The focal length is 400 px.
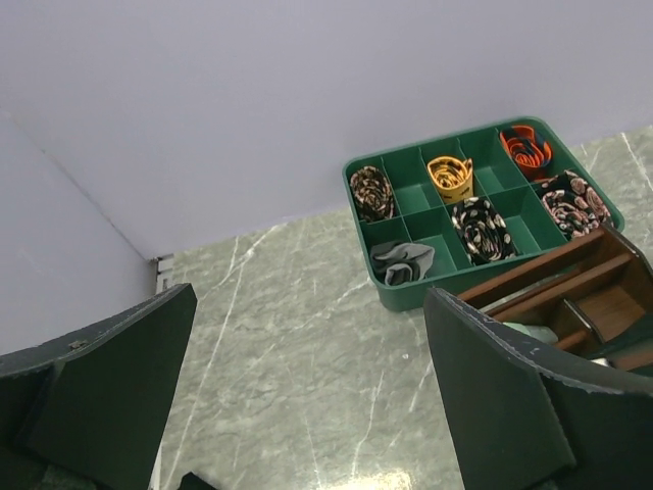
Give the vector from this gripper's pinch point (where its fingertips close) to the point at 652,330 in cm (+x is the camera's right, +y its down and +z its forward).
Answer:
(21.4, 3.5, 10.2)

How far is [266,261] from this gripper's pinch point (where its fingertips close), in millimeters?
494

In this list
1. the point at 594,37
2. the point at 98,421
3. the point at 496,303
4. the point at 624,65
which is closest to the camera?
the point at 98,421

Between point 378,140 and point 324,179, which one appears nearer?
point 378,140

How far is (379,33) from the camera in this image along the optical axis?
47.5 cm

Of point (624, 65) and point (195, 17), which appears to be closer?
point (195, 17)

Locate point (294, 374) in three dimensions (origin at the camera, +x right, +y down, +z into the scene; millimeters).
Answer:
(-40, 164, 519)

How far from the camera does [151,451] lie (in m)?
0.113

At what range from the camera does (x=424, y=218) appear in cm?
56.0

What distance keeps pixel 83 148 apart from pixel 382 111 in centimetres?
40.7

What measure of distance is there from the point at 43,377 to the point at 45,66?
506 mm

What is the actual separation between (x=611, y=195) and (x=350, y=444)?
1.687ft

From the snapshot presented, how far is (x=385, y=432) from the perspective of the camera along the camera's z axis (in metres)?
0.458

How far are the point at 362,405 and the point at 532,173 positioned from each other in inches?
15.73

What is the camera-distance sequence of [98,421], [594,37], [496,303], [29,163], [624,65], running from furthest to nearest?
[624,65]
[594,37]
[29,163]
[496,303]
[98,421]

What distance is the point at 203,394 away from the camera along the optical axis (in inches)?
20.70

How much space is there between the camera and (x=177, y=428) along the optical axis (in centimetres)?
50.6

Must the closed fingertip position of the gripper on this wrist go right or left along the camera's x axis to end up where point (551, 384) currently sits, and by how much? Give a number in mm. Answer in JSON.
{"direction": "right", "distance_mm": 44}

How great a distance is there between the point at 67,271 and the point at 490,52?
60.9 centimetres

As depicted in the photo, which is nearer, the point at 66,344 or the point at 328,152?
the point at 66,344

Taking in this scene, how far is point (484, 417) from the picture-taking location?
9.3 cm

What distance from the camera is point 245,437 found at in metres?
0.483

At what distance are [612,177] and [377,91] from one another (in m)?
0.390

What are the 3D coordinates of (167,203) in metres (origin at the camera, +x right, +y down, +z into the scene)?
(-0.245, -0.068, 0.620)

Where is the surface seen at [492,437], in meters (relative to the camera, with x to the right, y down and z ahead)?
(0.038, 0.043, 0.089)

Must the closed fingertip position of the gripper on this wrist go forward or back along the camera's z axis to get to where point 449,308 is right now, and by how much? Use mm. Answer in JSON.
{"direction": "back", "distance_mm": 29}

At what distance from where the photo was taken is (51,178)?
515mm
